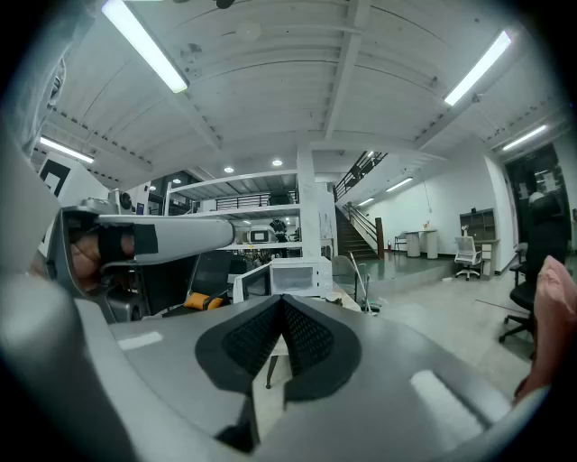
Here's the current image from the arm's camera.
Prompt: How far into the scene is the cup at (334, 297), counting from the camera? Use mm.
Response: 715 mm

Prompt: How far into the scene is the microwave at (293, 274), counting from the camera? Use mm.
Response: 1142 mm

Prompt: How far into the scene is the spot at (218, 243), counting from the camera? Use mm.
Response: 94 mm

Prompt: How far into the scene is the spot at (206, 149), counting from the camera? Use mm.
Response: 2154 mm

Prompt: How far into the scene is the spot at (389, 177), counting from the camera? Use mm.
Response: 3607 mm

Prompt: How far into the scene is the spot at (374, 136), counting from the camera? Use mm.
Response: 1952 mm

